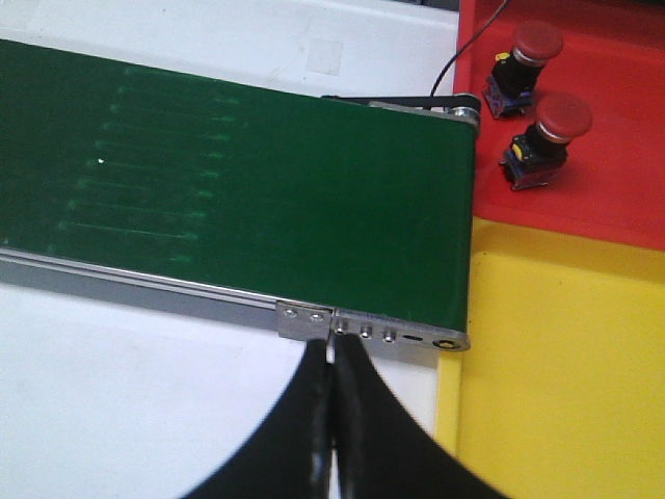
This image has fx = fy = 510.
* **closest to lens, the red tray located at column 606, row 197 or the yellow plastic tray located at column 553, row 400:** The yellow plastic tray
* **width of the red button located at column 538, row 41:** 36 mm
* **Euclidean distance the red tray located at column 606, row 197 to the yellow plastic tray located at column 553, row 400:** 176 mm
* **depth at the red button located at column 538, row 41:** 387 mm
